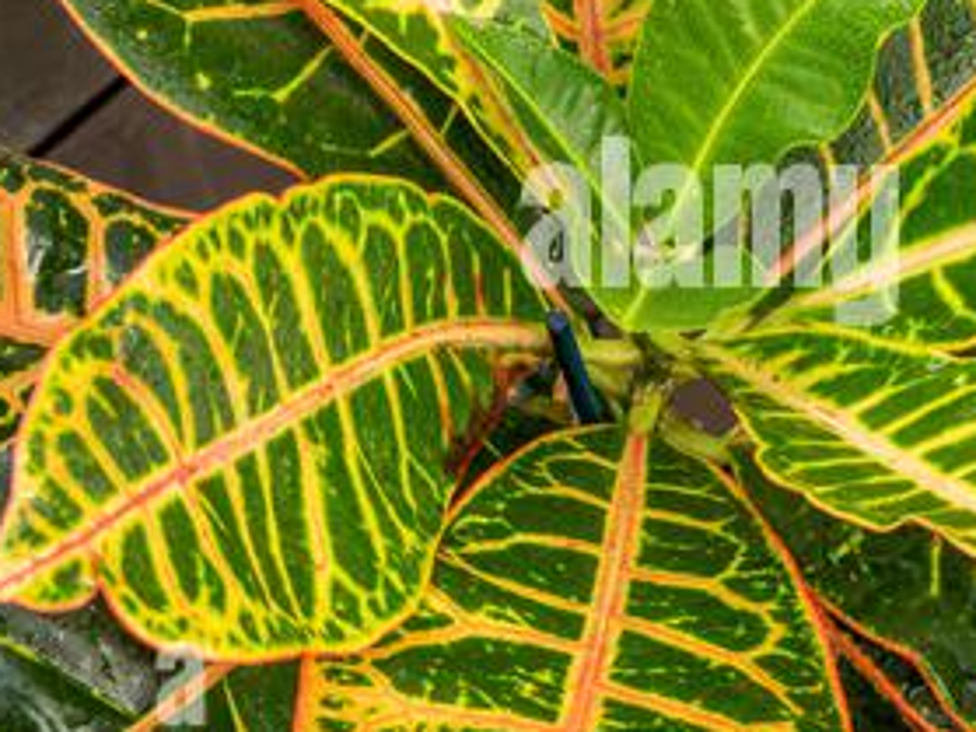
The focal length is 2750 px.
Comparing how far the spot at pixel column 26, row 278 and the green leaf at pixel column 267, row 425 are from the camera, the nearer is the green leaf at pixel column 267, row 425.
Comparing how far the spot at pixel column 778, row 232 and the spot at pixel column 869, row 415 are from the camera, the nearer is the spot at pixel column 869, row 415.
The depth of the spot at pixel column 683, row 534 is 81 cm.
The vector from the green leaf at pixel column 267, row 425 to the spot at pixel column 26, row 278 has a length of 18 cm.
